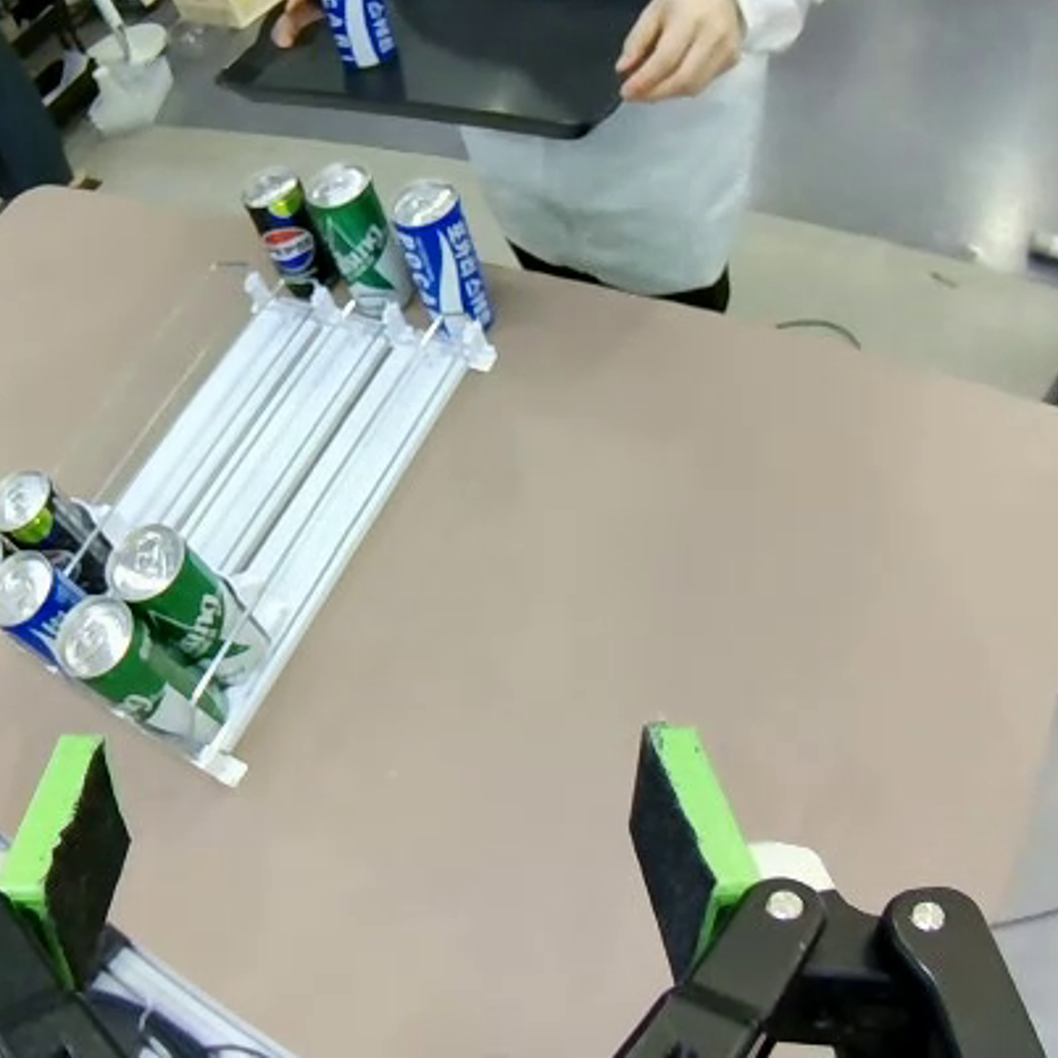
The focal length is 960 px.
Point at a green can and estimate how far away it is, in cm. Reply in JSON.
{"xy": [161, 577], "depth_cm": 53.4}
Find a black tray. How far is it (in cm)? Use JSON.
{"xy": [511, 43], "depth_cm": 77.2}
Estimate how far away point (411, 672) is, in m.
0.614
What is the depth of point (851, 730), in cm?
50.6
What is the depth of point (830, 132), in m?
2.065
